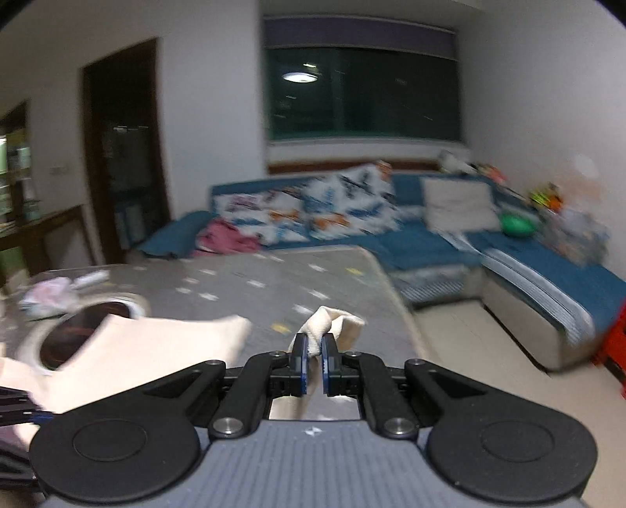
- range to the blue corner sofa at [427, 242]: 1.7 m.
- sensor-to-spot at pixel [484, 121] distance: 2.2 m.
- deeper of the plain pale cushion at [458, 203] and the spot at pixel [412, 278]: The plain pale cushion at [458, 203].
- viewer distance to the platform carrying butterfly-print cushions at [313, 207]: 1.9 m.
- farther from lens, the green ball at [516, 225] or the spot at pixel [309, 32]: The spot at pixel [309, 32].
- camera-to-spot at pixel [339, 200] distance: 1.9 m.
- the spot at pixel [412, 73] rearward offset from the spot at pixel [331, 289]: 1.8 m.
